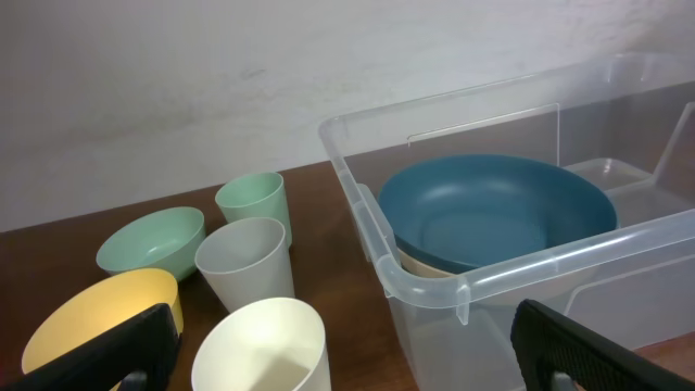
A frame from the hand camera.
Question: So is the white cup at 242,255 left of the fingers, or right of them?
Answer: Easy: left.

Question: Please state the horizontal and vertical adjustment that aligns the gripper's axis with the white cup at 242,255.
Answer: The alignment correction needed for the white cup at 242,255 in the gripper's frame is 10.0 centimeters left and 12.4 centimeters down.

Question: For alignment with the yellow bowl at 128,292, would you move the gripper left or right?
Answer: Left, as far as I can tell.

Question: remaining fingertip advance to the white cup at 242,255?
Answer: Something like 20.2 centimeters.

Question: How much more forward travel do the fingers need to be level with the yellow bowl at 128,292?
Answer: Estimated 19.2 centimeters.

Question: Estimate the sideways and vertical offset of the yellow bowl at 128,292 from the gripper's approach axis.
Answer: Move the gripper 21.4 centimeters left and 16.1 centimeters down.

